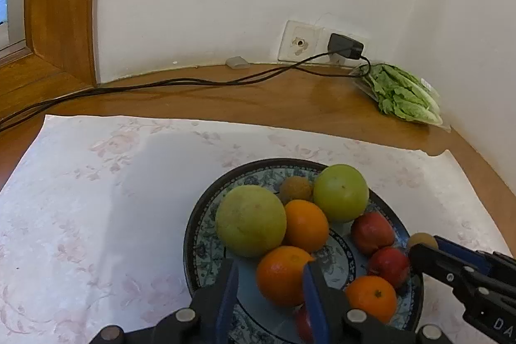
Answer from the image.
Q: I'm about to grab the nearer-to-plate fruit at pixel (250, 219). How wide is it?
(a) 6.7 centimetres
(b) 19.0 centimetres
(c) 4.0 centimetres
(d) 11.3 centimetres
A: c
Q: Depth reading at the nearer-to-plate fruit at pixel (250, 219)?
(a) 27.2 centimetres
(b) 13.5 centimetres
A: b
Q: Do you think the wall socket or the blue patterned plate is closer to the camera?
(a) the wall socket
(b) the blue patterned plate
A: b
